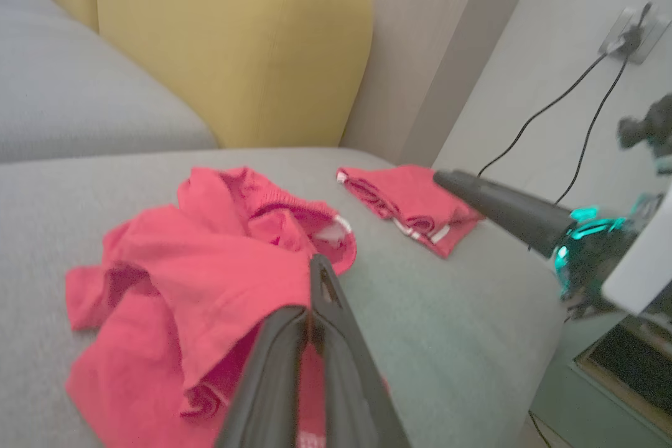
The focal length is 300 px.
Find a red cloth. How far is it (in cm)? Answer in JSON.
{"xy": [203, 266], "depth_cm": 13.6}
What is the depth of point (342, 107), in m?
0.733
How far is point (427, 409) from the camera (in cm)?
22.4
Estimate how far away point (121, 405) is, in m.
0.139
